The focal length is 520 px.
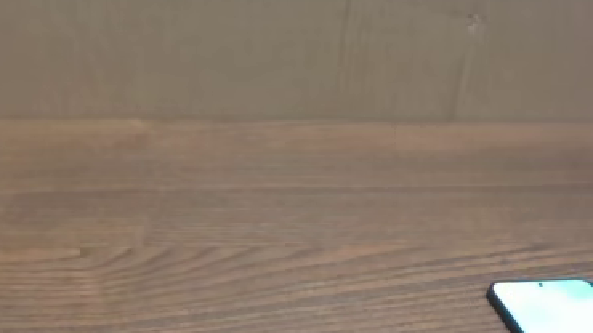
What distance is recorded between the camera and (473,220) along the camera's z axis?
0.46 metres

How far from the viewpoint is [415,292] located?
0.37m

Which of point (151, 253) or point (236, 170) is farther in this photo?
point (236, 170)

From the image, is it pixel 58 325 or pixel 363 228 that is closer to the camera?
pixel 58 325

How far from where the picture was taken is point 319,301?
35.5 cm

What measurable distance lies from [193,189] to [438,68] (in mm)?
336

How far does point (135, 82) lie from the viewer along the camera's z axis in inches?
22.95

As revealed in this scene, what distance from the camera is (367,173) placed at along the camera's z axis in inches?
20.57

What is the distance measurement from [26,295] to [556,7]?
618mm

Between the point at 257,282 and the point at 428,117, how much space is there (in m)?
0.38

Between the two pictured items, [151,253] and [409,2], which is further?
[409,2]

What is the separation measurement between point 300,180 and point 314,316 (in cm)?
18.1

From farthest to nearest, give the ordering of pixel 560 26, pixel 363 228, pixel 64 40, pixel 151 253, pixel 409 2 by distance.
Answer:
pixel 560 26
pixel 409 2
pixel 64 40
pixel 363 228
pixel 151 253

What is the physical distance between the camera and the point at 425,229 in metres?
0.44

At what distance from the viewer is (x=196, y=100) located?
60.5cm

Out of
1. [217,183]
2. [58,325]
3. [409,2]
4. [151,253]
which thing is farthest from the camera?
[409,2]

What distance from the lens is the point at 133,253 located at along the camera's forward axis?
0.38 m

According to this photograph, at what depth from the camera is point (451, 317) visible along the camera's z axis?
35.4cm

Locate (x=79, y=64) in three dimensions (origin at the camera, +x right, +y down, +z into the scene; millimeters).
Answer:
(-244, -114, 564)

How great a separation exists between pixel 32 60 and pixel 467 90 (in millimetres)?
506

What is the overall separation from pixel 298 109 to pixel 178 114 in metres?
0.14

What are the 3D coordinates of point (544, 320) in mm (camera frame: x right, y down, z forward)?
(158, 100, 349)

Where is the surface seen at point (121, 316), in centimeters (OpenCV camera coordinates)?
(-11.4, 9.7, 32.2)
